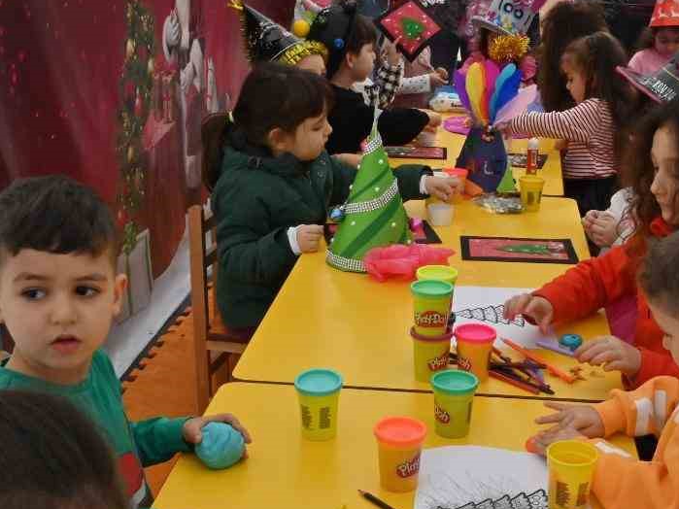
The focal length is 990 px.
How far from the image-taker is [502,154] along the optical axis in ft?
12.5

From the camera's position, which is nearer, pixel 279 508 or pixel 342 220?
pixel 279 508

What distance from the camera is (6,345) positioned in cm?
333

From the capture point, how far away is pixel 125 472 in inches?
77.6

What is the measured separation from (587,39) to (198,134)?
2303 mm

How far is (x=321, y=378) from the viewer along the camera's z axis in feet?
6.09

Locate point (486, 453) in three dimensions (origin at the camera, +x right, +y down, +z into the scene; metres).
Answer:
(0.28, 0.38, 1.84)

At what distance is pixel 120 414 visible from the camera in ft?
6.78

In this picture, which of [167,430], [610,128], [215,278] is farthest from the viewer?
[610,128]

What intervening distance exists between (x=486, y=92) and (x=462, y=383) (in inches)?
121

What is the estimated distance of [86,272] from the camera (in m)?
1.90

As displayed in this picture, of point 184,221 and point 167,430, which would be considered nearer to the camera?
point 167,430

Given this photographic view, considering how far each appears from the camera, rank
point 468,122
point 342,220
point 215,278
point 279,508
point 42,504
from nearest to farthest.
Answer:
1. point 42,504
2. point 279,508
3. point 342,220
4. point 215,278
5. point 468,122

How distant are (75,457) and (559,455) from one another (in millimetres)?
873

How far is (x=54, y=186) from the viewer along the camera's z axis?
1938mm

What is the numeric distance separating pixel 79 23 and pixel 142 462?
237 centimetres

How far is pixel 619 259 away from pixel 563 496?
1135mm

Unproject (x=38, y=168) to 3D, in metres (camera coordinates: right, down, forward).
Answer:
(-1.00, -0.28, 3.50)

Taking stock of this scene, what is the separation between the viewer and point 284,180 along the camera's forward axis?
3.47m

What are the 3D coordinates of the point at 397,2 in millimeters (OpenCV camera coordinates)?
(402, -1659, 6711)

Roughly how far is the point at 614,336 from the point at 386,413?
0.80 metres

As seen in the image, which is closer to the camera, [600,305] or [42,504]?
[42,504]

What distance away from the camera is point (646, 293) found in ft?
6.23
